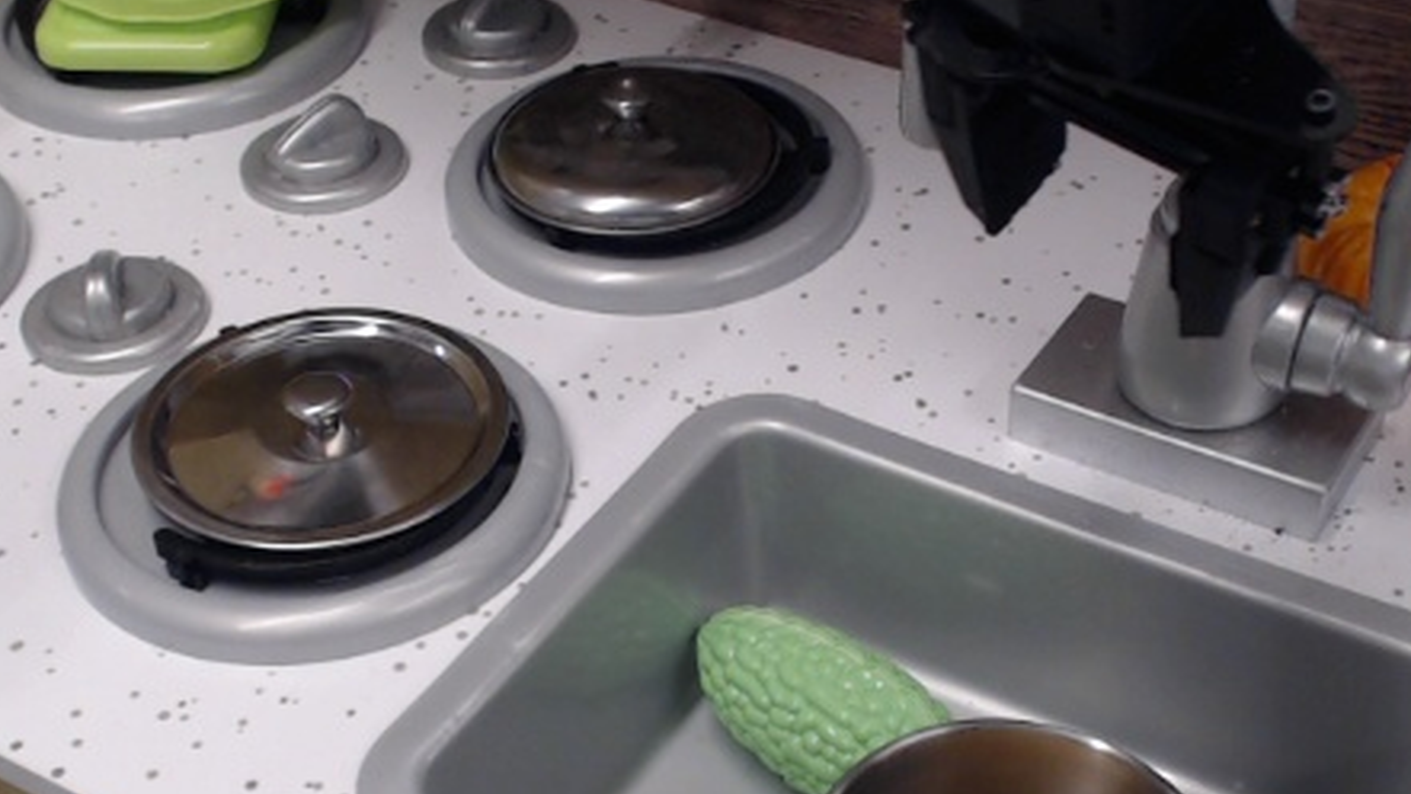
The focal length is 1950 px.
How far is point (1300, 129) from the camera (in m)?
0.343
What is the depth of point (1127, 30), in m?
0.345
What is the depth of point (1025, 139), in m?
0.416
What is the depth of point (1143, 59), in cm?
35.1
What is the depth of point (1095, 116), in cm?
38.2
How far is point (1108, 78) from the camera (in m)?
0.358
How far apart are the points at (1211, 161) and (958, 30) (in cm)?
6.0
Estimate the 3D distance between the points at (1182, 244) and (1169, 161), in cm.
1.6
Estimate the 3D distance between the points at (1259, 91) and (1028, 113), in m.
0.073
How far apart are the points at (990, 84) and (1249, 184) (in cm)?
6.2
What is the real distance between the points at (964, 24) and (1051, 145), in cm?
4.7
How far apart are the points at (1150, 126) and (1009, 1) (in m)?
0.036
